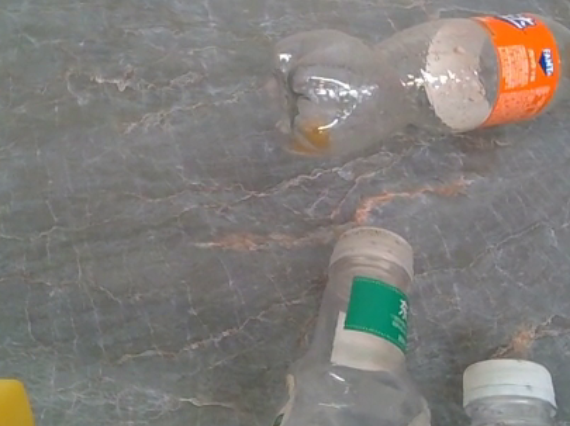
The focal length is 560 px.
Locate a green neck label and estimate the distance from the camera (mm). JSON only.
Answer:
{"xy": [377, 312], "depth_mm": 238}

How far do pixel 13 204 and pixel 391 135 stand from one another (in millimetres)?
212

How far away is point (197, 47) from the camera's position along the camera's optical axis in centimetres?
36.2

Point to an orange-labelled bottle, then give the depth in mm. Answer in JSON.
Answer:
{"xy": [448, 78], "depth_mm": 309}

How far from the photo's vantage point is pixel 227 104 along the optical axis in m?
0.342

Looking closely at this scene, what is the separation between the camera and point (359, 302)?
0.240 meters

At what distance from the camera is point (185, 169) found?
31.2 centimetres

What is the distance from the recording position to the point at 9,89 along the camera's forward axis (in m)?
0.315

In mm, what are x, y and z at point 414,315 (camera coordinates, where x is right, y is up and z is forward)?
(70, -55, 296)

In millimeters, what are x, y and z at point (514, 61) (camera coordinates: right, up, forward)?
(135, 90, 320)

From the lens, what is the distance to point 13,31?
33.6 cm

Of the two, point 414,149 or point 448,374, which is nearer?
point 448,374

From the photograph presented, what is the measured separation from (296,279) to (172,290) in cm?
6.4

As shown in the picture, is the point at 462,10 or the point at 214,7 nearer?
the point at 214,7

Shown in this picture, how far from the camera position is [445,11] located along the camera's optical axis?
43.9 centimetres

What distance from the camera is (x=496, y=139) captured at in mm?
378

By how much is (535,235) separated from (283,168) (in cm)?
16.4

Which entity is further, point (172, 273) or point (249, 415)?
point (172, 273)

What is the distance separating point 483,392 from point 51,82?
28.5 centimetres
